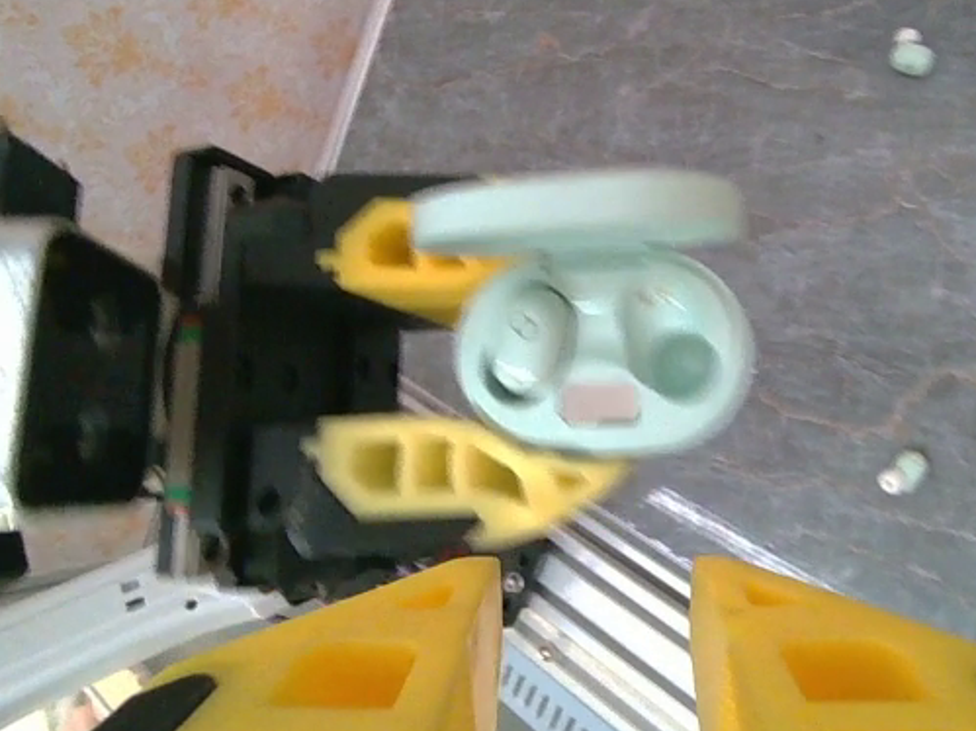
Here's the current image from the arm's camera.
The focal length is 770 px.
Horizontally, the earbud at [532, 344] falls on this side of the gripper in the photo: left
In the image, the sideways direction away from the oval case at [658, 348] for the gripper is left.
